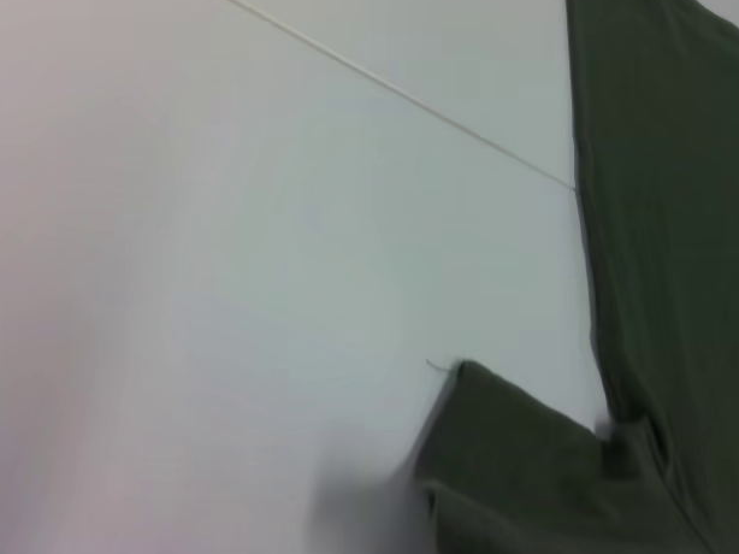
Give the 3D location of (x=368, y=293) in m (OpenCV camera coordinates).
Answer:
(0.000, 0.007, 0.295)

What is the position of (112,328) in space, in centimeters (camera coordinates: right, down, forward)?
(-8.1, 1.6, 23.2)

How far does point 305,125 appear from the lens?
12.82 inches

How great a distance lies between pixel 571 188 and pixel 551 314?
3.65 inches

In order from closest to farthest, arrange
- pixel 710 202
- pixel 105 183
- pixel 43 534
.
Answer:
pixel 43 534
pixel 105 183
pixel 710 202

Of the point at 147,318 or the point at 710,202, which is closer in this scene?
the point at 147,318

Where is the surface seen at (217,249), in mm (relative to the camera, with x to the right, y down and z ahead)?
(-56, -10, 267)

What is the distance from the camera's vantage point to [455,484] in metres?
0.275

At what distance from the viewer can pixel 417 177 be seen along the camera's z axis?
347mm

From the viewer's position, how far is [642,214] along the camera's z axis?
1.387 ft

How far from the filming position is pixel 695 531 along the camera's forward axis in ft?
1.054

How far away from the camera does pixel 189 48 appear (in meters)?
0.313

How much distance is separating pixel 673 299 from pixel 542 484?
0.155 m

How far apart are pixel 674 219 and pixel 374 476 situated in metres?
0.271

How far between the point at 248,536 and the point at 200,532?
1.5 centimetres

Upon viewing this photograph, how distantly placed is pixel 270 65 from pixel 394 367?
0.494ft

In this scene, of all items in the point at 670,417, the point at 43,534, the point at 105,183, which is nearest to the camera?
the point at 43,534

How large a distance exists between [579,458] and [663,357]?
0.299 ft

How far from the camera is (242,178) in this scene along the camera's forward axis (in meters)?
0.291

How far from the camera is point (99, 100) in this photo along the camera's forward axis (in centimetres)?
27.7

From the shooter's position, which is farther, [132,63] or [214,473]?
[132,63]

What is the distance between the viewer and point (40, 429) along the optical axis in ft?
0.688
